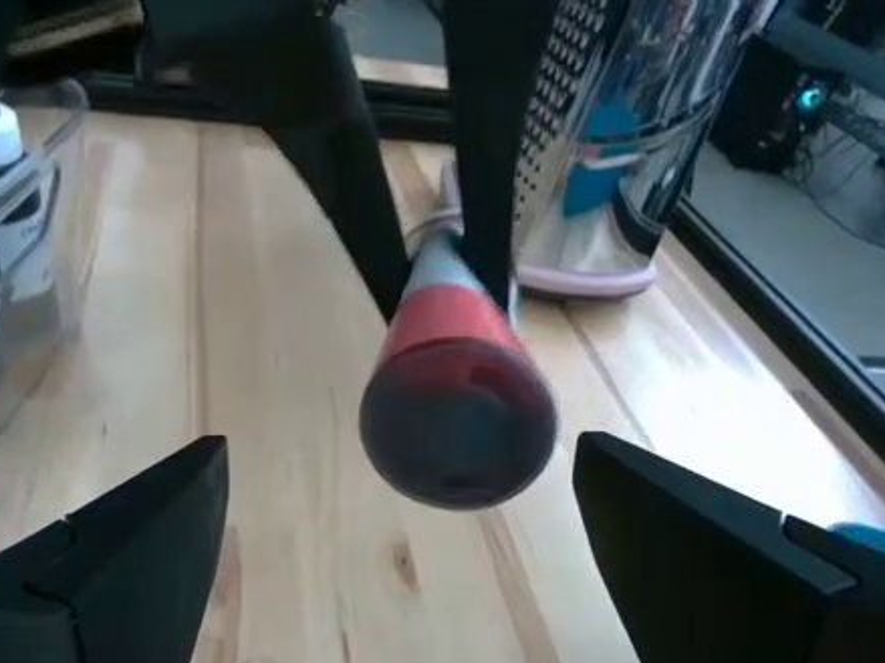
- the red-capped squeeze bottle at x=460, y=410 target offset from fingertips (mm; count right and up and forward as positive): +6, +11, -1
